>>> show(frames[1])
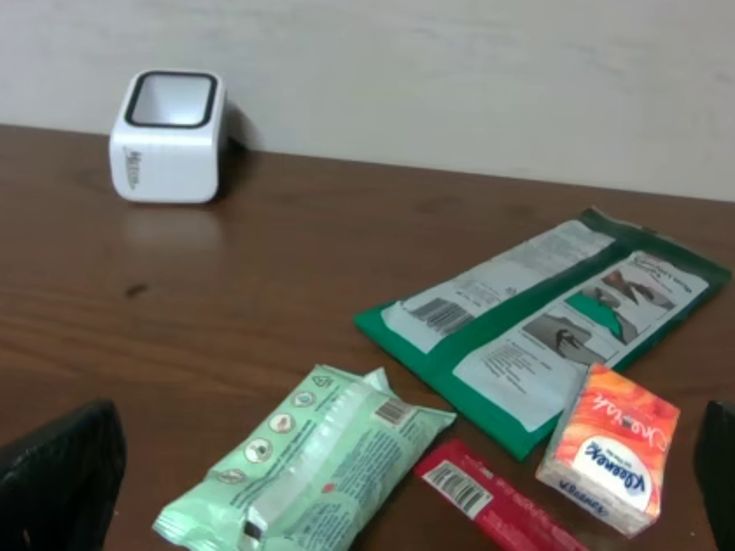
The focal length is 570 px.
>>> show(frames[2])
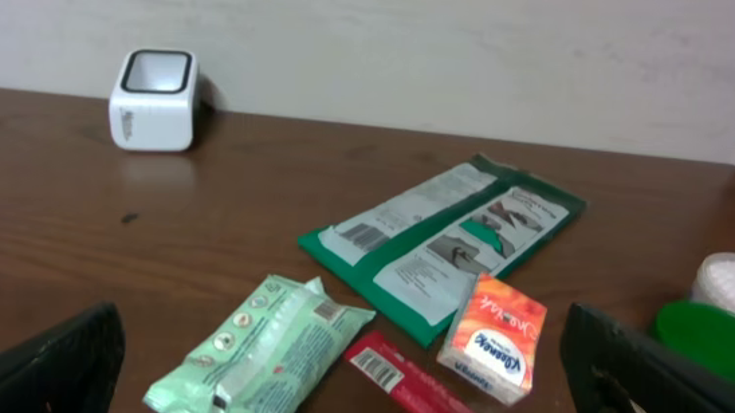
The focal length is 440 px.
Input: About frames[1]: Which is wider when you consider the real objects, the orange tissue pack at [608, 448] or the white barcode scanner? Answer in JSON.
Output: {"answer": "white barcode scanner"}
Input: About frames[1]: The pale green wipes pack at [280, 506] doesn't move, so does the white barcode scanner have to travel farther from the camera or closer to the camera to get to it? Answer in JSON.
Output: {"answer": "closer"}
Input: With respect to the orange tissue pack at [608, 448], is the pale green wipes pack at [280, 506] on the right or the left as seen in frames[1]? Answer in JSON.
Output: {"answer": "left"}
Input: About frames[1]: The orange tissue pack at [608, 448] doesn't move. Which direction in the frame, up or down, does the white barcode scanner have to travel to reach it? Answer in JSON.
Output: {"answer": "down"}
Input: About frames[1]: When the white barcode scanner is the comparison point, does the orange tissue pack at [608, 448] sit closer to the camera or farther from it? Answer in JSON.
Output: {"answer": "closer"}
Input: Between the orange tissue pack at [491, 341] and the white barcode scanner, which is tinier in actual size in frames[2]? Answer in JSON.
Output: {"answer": "orange tissue pack"}
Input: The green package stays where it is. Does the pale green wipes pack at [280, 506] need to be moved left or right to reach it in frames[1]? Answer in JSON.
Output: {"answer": "right"}
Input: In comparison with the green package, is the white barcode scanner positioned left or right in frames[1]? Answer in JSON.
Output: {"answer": "left"}
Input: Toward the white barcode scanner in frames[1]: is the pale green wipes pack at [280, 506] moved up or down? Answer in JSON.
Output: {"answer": "up"}
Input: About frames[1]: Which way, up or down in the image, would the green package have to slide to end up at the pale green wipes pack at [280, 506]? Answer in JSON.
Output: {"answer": "down"}
